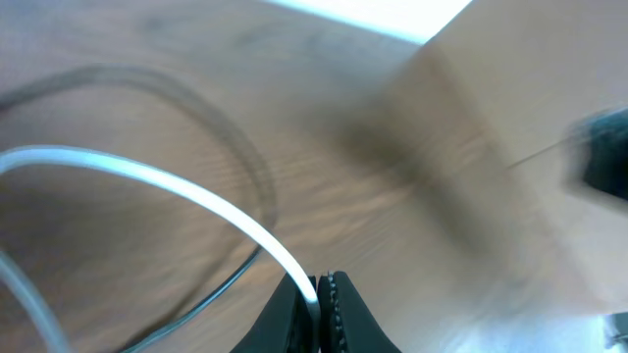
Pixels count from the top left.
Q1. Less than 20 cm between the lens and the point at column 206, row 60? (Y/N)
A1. N

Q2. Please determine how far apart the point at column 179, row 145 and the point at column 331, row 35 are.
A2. roughly 41.7 cm

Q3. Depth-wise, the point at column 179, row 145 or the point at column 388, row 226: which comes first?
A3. the point at column 179, row 145

